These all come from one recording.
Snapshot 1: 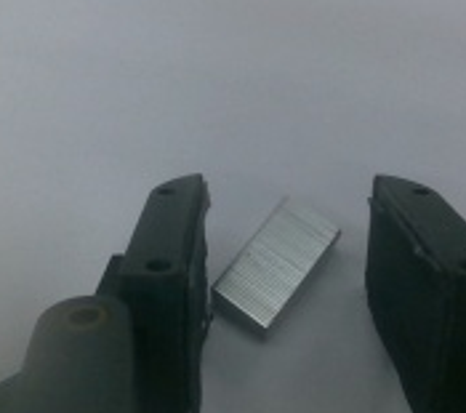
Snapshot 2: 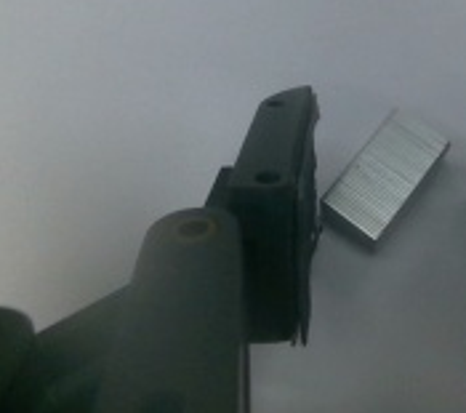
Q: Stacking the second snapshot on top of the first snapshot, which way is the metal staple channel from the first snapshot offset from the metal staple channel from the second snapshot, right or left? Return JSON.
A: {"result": "left"}
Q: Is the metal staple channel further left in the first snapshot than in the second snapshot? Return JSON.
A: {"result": "yes"}
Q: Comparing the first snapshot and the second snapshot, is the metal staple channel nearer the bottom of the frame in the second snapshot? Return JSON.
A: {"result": "no"}
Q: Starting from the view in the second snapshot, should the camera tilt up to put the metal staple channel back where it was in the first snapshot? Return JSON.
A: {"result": "yes"}
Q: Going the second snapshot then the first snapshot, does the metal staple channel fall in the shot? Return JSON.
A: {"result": "yes"}
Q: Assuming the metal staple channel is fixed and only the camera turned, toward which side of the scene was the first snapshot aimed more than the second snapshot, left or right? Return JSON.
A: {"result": "right"}
